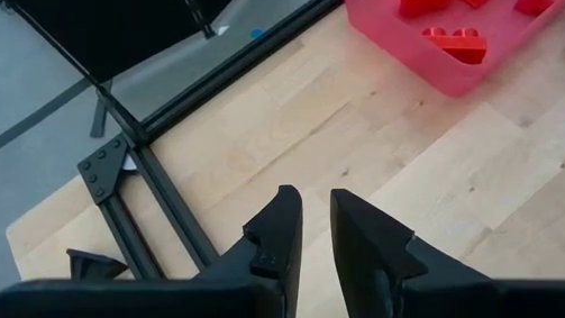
Do you think the surface at (467,270) or the surface at (54,209) is closer to the camera?
Options: the surface at (54,209) | the surface at (467,270)

the surface at (467,270)

For this photo, is the surface at (85,85) or the surface at (476,220) closer to the camera?
Options: the surface at (476,220) | the surface at (85,85)

the surface at (476,220)

Depth to the surface at (293,51), please.
Options: 0.45 meters | 0.28 meters | 0.73 meters | 1.18 meters

0.45 meters

